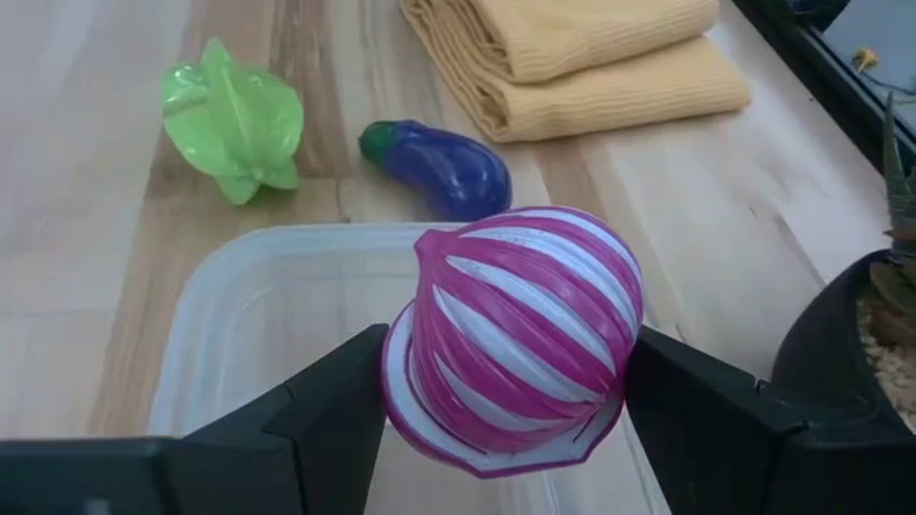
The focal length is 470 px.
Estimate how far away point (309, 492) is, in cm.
6.3
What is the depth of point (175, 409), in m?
0.101
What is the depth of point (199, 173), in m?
0.199
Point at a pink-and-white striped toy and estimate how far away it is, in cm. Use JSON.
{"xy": [517, 328], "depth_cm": 7.9}
